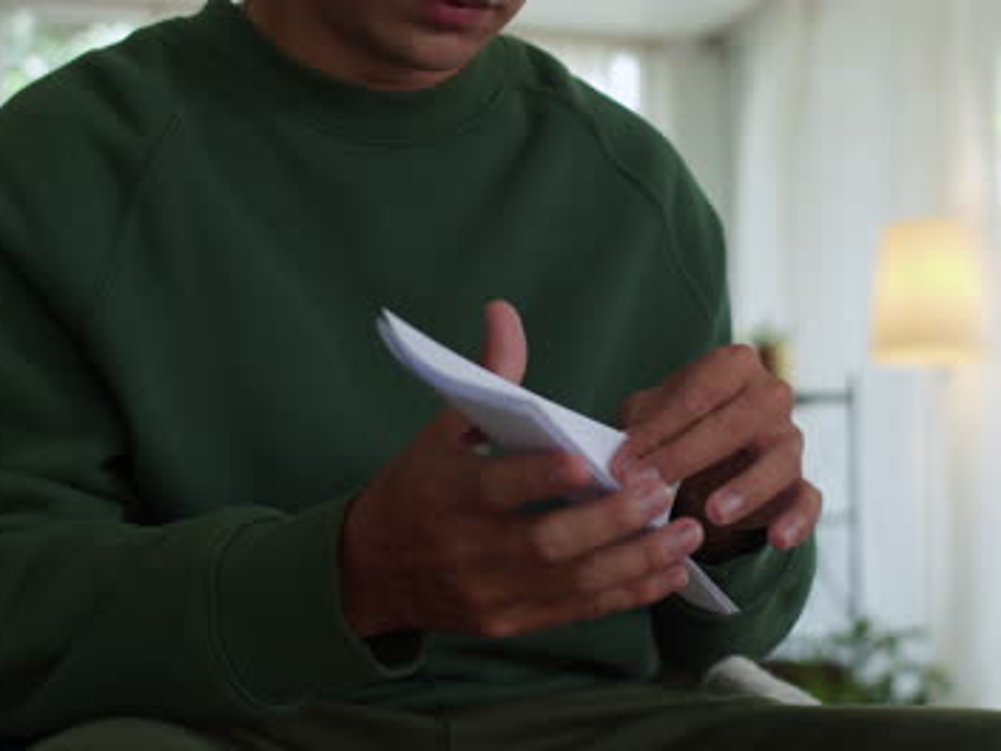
1. Along the viewing direction, how far away is the white paper? Report lengths in mm. Just the number.
891
2. Along whichever side is longest, how long is the white paper? Report lengths in mm. Just the number.
193
3. What's the distance from my viewpoint to the ribbed cuff at column 297, row 613? Report lengths in mm. Just the number.
1000
